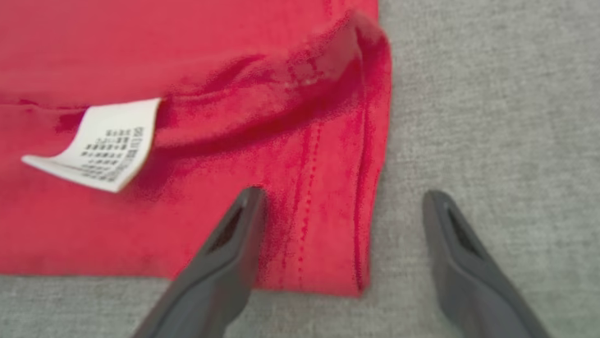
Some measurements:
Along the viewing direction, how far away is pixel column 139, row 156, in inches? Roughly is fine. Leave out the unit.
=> 5
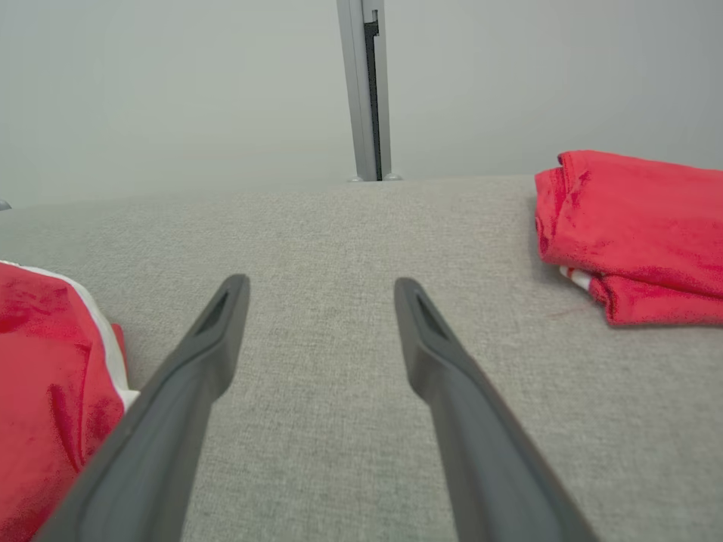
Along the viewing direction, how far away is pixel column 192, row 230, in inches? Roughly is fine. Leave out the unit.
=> 13
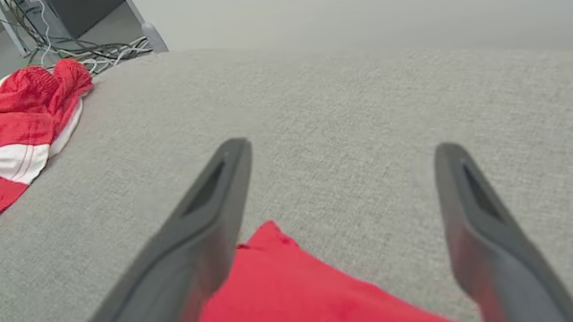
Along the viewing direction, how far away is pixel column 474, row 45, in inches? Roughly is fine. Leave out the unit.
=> 25
